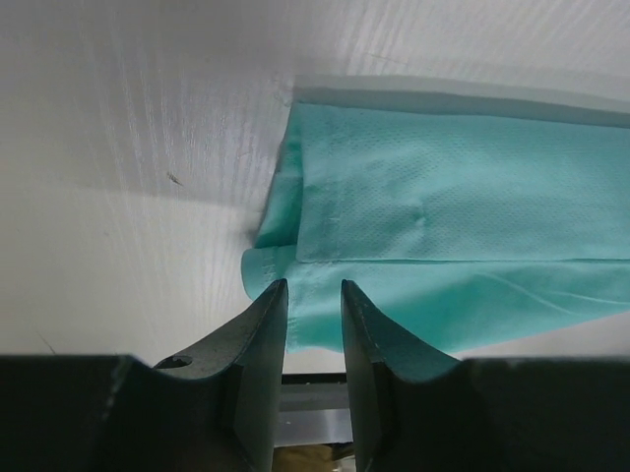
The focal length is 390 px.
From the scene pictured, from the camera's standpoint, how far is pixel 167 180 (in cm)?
14.6

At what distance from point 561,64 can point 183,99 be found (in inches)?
4.66

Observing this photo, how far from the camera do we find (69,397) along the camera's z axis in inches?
1.21

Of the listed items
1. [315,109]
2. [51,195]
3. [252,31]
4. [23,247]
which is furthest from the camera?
[23,247]

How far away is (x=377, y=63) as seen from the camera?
0.367 ft

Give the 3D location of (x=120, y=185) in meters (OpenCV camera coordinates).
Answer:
(-0.073, -0.026, 0.145)

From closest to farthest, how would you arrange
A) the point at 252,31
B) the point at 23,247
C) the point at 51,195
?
the point at 252,31 → the point at 51,195 → the point at 23,247

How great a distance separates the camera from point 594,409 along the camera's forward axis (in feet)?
0.10

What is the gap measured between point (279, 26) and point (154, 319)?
0.20 metres

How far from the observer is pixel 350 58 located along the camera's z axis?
0.11 meters

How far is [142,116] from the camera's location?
0.12 metres

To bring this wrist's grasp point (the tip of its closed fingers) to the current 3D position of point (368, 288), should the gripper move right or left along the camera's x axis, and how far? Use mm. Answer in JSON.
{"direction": "right", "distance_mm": 27}

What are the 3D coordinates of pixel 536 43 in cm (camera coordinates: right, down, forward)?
(6.6, -6.2, 11.0)

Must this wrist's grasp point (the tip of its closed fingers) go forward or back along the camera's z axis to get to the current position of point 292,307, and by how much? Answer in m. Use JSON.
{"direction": "forward", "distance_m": 0.031}

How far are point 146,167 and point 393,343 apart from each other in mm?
109

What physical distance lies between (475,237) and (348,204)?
5.3cm

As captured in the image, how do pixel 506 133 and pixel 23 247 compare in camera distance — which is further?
pixel 23 247

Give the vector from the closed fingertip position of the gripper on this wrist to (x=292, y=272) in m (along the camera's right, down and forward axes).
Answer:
(-0.007, -0.008, 0.017)

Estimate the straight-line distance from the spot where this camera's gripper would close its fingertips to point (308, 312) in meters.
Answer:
0.04

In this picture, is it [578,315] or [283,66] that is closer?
[283,66]

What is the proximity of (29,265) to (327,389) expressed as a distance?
352 mm

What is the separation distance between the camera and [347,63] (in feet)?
0.36

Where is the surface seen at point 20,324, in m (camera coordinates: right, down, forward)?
(-0.181, 0.044, 0.238)

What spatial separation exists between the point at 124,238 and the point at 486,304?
169 mm

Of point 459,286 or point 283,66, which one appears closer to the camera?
point 283,66

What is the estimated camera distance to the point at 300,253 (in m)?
0.16

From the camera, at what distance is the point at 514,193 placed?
14.2 centimetres
